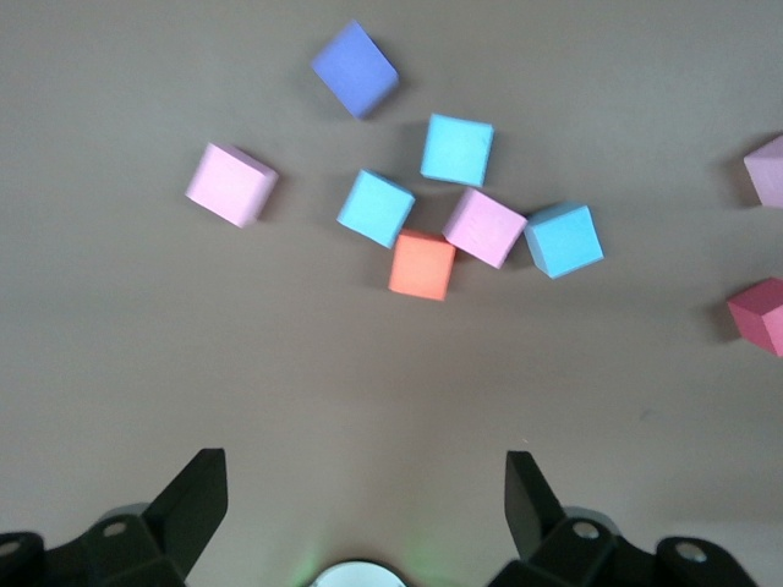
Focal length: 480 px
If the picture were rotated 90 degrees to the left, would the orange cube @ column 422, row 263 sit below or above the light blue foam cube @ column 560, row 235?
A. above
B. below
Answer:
B.
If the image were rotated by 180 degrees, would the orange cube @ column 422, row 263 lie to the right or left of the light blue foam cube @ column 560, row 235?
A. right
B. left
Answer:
A.
